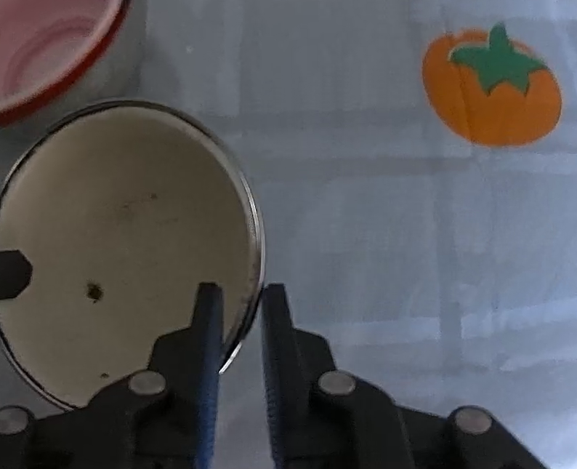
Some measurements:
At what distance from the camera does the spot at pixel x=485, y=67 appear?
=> 22.6 centimeters or so.
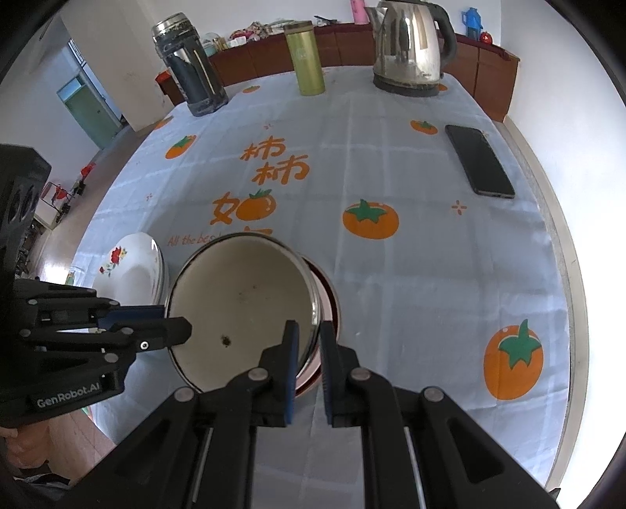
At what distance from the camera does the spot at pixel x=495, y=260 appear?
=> 20.8 centimeters or so.
